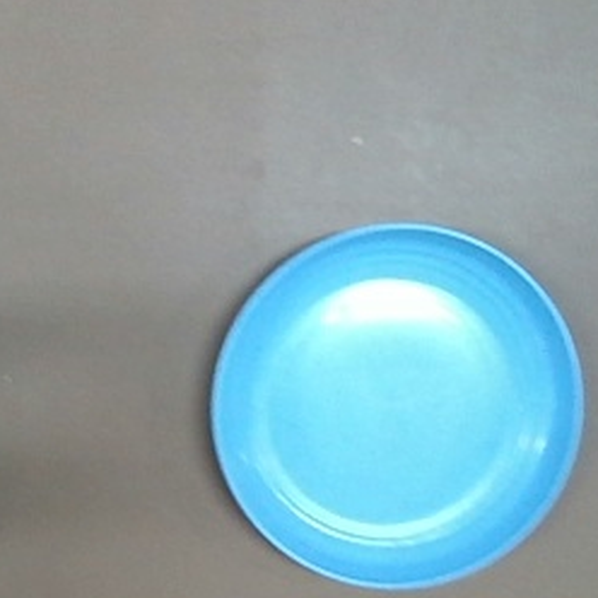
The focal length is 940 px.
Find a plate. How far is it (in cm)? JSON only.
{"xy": [401, 389], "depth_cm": 51.2}
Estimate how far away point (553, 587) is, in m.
0.530
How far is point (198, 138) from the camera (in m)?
0.506
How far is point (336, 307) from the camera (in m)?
0.508
